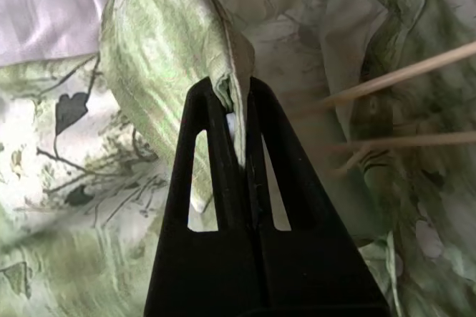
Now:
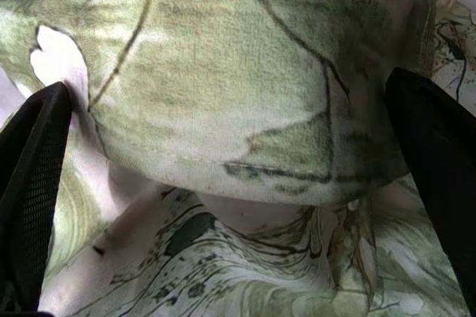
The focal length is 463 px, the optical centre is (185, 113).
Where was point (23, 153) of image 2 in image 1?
on the gripper
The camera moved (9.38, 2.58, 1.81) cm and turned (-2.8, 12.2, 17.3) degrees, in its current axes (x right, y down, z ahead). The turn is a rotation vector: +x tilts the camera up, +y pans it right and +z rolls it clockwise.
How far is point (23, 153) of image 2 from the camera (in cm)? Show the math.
Same point in image 1: it moves with the camera, so can't triangulate
Depth ~ 10.5 cm
